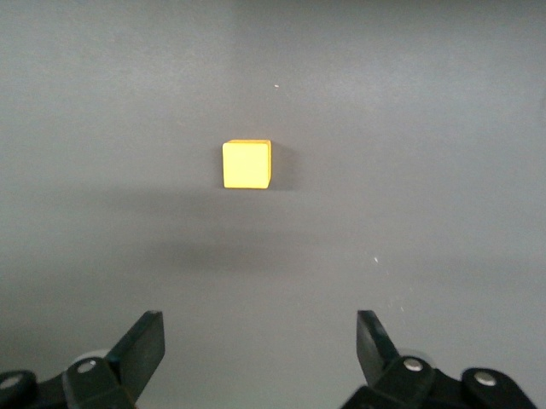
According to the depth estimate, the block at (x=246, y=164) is 37 cm from the camera.
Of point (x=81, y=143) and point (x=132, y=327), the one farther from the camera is point (x=81, y=143).
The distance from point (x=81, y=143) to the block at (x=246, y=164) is 23 cm.
